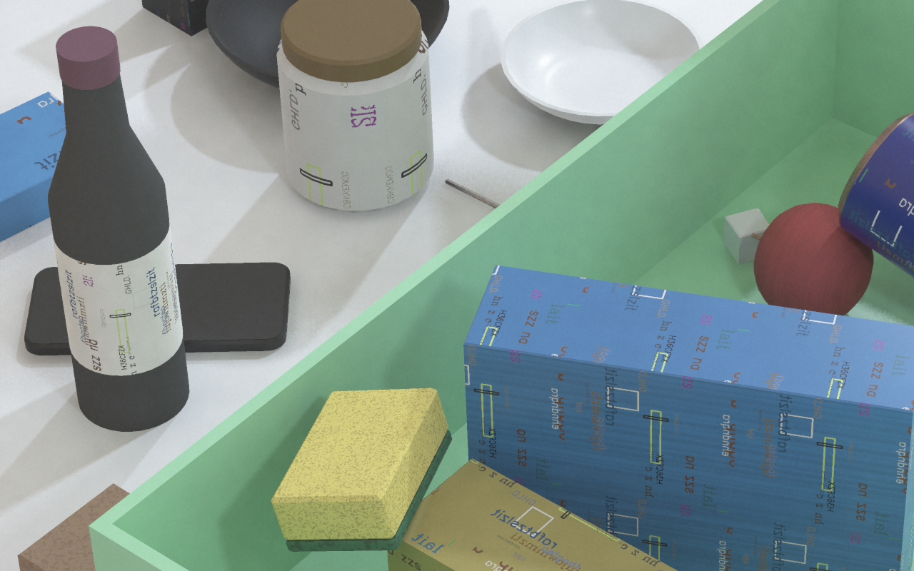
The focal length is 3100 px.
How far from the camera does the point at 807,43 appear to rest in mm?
1768

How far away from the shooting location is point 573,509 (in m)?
1.501

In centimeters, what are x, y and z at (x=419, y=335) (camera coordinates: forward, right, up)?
(156.4, -1.9, -2.5)

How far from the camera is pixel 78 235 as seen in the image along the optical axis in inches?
61.51

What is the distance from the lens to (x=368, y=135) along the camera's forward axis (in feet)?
5.708

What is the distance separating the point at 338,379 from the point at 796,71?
39.3cm

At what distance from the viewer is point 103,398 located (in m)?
1.633

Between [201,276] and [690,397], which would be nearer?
[690,397]

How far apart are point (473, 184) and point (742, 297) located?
185 mm

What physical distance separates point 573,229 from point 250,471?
25.1 centimetres

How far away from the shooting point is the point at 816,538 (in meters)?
1.470

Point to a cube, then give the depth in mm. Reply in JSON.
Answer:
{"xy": [742, 233], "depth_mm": 1718}

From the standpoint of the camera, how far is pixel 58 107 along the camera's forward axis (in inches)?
71.74

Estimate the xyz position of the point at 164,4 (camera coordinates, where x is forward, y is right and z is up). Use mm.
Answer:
(1925, -181, 174)

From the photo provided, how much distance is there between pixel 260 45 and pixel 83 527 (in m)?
0.475

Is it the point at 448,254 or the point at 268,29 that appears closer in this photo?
the point at 448,254

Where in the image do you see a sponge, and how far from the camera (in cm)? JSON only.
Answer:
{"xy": [362, 470], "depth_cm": 143.2}

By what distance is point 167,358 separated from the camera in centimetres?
162.7

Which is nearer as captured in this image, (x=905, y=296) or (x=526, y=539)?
(x=526, y=539)
